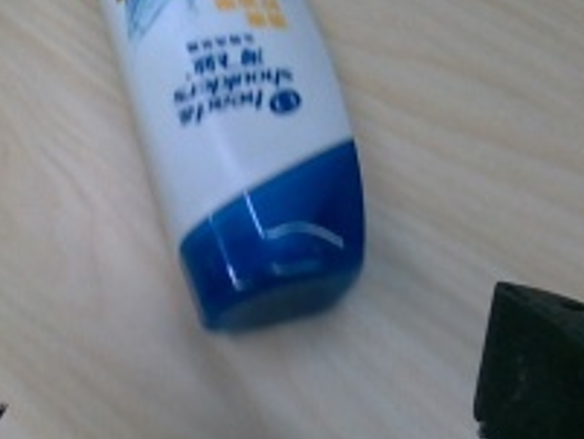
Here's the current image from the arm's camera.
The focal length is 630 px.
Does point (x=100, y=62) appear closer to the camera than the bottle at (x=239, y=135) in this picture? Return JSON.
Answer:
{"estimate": false}
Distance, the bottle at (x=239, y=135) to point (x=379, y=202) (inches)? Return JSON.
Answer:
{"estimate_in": 2.2}
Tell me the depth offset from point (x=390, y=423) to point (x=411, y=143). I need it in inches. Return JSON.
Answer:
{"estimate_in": 1.7}
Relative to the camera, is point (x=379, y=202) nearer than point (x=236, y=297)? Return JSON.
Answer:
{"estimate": false}
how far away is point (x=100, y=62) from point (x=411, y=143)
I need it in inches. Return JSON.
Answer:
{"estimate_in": 4.2}
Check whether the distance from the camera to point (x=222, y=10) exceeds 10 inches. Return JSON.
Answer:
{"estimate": false}
